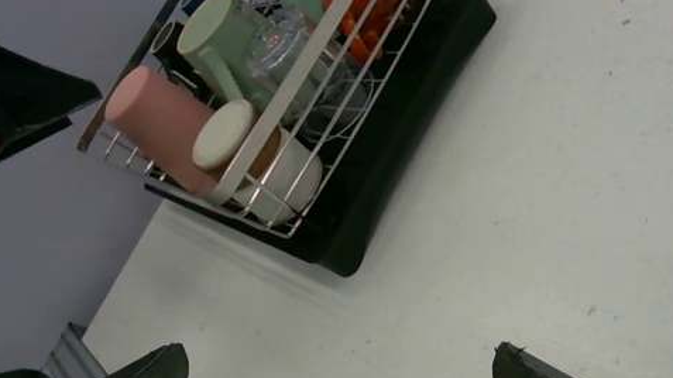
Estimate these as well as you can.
So in this frame, is the pink tumbler off to the right or the left of the gripper? left
Horizontally in the photo, is the path from the green mug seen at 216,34 to the black tray seen at 333,237 to the right or to the left? right
When the green mug is moved to the pink tumbler, is the motion up or down in the image? down
Which vertical direction in the frame gets the black tray seen at 333,237 over to the green mug? up
Would the fingertips overshoot the level of the black tray seen at 333,237 were the gripper moved 40 centimeters forward along its axis? yes
